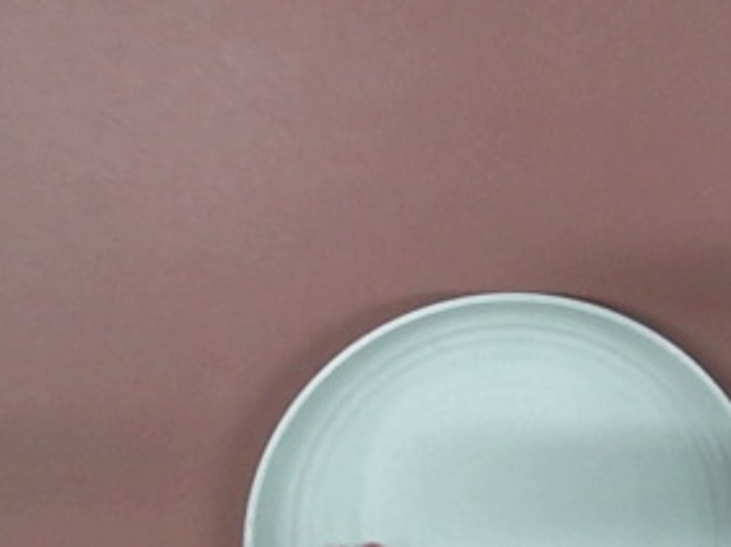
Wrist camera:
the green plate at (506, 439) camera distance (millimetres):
388
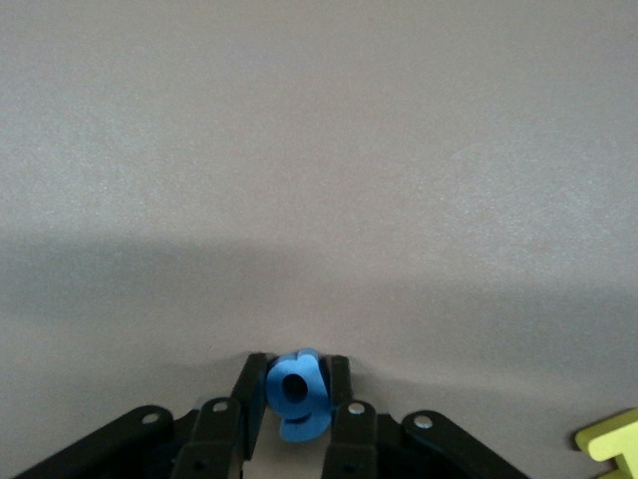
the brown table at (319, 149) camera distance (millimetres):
156
